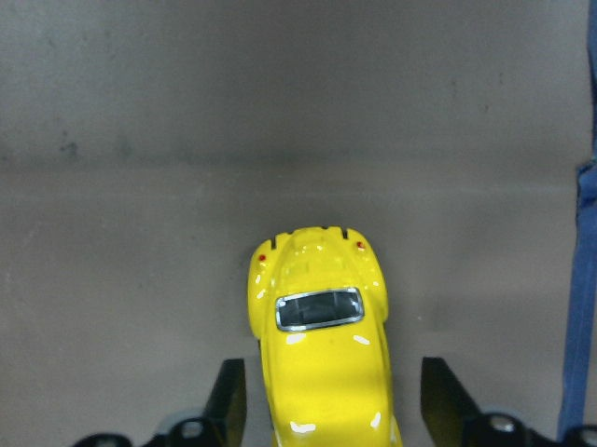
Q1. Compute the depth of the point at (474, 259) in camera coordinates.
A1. 16 cm

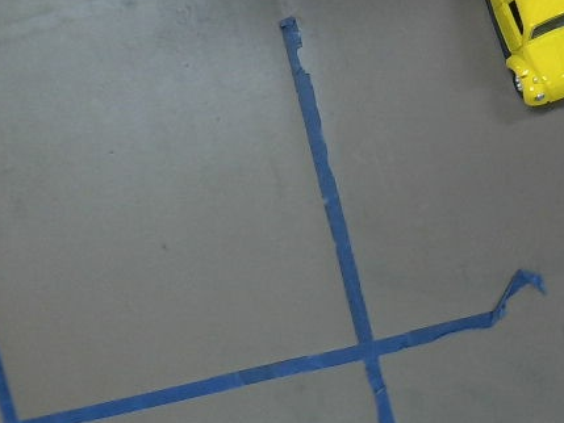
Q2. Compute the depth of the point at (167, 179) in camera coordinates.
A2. 39 cm

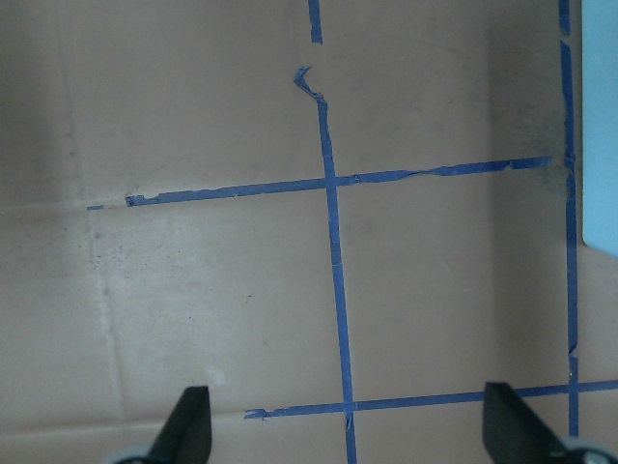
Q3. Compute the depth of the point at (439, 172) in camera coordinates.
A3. 45 cm

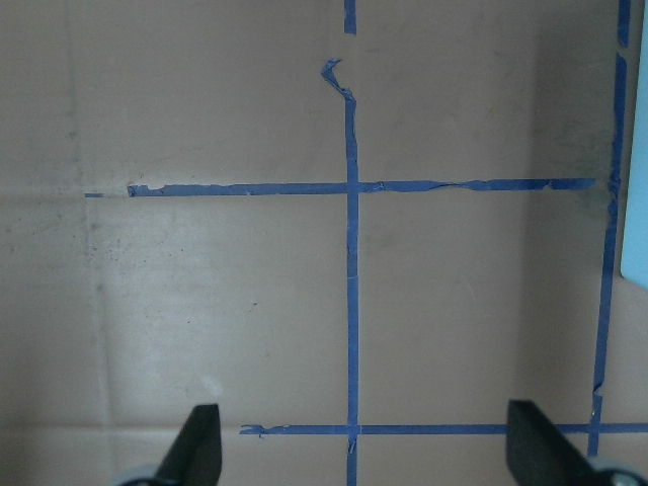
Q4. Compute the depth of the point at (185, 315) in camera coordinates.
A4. 46 cm

